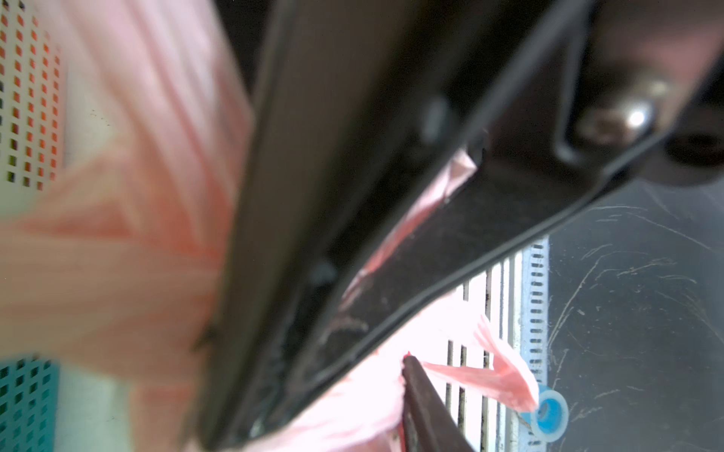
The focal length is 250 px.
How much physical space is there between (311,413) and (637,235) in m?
0.487

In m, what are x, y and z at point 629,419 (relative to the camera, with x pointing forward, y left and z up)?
(0.325, -0.347, -0.234)

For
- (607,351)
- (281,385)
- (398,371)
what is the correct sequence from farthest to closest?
(607,351) > (398,371) > (281,385)

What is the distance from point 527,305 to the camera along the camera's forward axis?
1.009 feet

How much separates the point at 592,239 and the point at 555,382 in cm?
17.9

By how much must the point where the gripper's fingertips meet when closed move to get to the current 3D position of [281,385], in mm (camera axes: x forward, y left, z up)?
(-51, 13, 25)

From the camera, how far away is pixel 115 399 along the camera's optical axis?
8.72 inches

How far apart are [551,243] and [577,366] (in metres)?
0.148

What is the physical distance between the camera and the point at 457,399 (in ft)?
0.925

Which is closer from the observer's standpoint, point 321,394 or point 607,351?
point 321,394

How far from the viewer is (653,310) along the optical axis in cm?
34.7

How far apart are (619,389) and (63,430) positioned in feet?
1.964

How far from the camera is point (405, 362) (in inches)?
3.46

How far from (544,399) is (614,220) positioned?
0.804 feet

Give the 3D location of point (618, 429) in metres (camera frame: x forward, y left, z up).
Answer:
(0.321, -0.329, -0.243)

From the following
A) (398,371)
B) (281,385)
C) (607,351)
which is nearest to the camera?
(281,385)

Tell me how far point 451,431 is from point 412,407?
0.64 inches

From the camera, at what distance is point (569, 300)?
12.61 inches

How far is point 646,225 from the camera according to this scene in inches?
14.00

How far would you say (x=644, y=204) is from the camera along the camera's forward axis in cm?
35.8

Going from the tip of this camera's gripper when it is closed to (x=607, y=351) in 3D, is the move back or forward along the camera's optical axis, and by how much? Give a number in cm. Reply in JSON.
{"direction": "forward", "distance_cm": 23.2}

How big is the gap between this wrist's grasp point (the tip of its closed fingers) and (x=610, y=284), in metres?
0.412

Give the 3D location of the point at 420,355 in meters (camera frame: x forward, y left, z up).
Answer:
(0.276, -0.065, -0.133)

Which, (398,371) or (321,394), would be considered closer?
(321,394)

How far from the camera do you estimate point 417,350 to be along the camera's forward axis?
27.4cm

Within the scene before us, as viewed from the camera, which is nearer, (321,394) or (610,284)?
(321,394)
